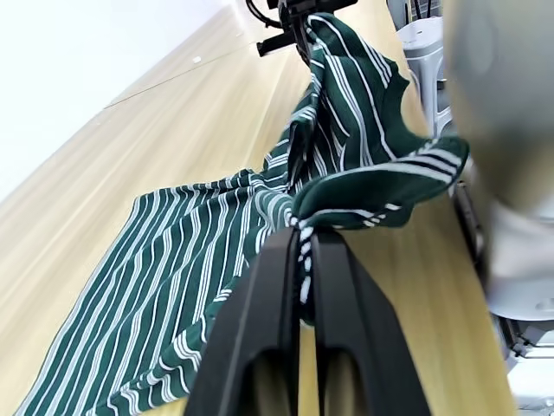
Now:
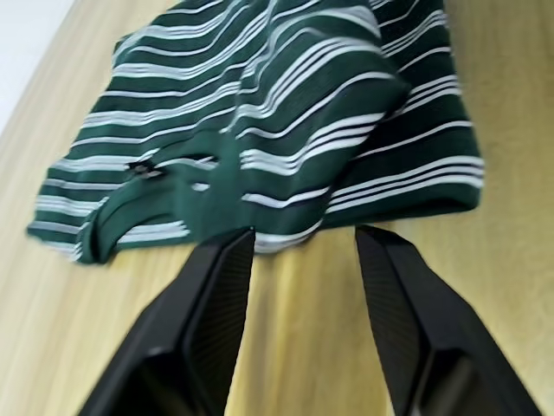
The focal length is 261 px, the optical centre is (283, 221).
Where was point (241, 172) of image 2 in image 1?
moved
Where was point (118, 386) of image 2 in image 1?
on the gripper
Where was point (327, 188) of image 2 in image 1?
moved
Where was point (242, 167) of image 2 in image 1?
moved
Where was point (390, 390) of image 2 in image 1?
on the gripper
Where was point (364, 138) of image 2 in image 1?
moved
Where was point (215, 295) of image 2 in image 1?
on the gripper
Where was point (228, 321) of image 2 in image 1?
on the gripper
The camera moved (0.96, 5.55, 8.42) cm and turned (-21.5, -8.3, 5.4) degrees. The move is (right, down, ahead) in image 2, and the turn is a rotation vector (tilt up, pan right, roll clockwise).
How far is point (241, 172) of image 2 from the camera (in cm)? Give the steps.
Same point in image 1: it moved, so can't triangulate
Depth ≈ 14.0 cm
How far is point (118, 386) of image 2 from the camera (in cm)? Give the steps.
Same point in image 1: it moves with the camera, so can't triangulate
Depth ≈ 4.7 cm
